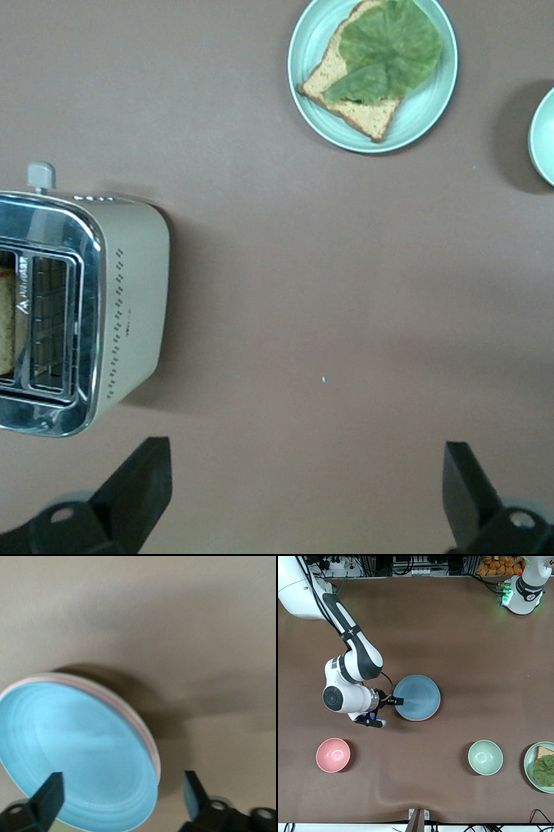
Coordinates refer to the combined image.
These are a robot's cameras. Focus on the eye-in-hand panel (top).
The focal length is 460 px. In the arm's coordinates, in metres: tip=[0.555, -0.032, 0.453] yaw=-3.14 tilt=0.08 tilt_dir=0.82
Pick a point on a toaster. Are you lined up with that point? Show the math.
Toaster: pixel (65, 314)
Where the gripper would land: (348, 288)
Gap right in the image ≈ -0.295 m
Gap up in the image ≈ -0.005 m
Image right, in the arm's axes = (cos(yaw), sin(yaw)) = (cos(-3.14), sin(-3.14)) = (-1.000, -0.002)
Image up, in the arm's axes = (-sin(yaw), cos(yaw)) = (0.002, -1.000)
Move = gap right × image right + gap up × image up = -0.295 × (-1.000, -0.002) + (-0.005) × (0.002, -1.000) = (0.295, 0.006) m
Target = tip + move = (0.555, -0.032) + (0.295, 0.006) = (0.850, -0.026) m
Length of the move = √(0.295² + 0.006²) = 0.295 m
Lined up (within 0.02 m)? 0.295 ≥ 0.02, so no
